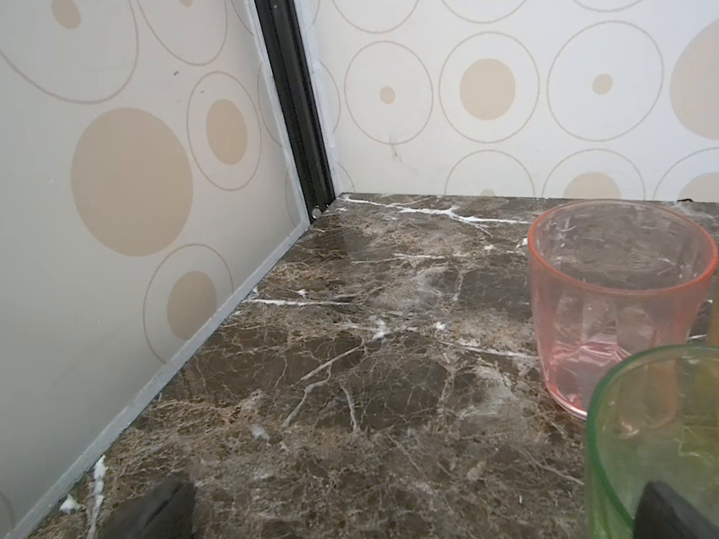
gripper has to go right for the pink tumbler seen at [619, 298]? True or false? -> True.
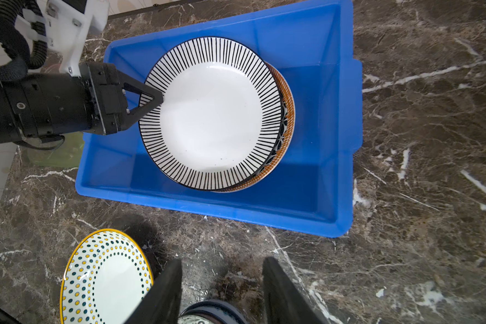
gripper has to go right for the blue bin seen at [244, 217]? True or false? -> True.
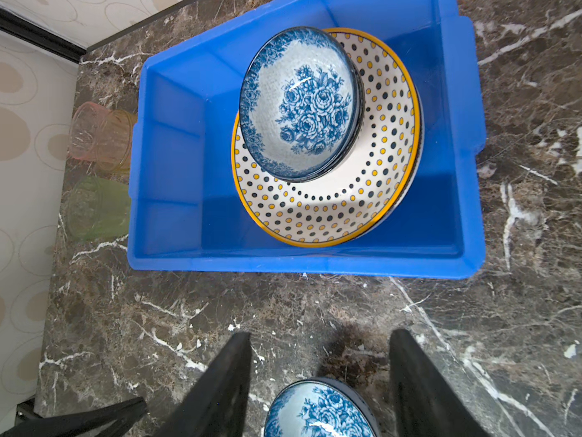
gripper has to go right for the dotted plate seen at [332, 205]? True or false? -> True.
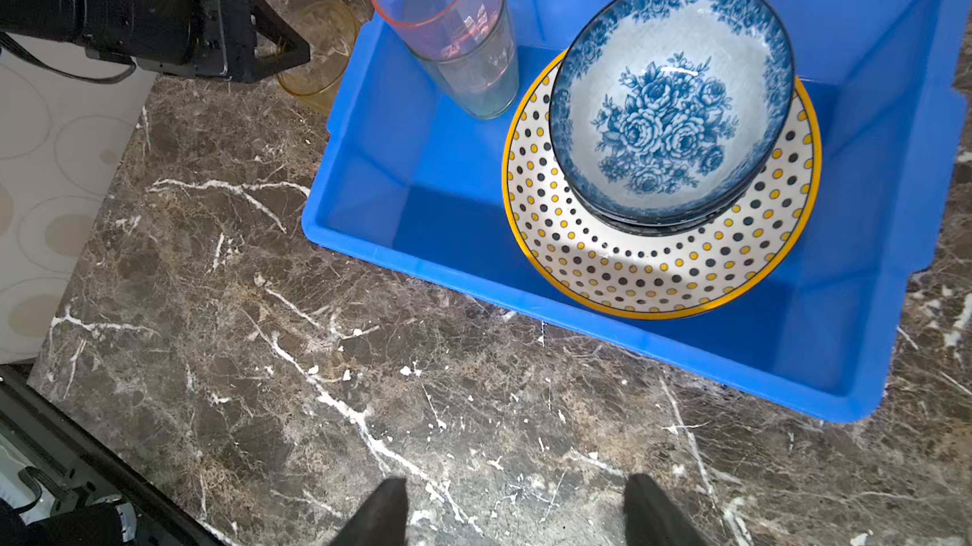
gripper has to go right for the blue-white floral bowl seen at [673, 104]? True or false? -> True.
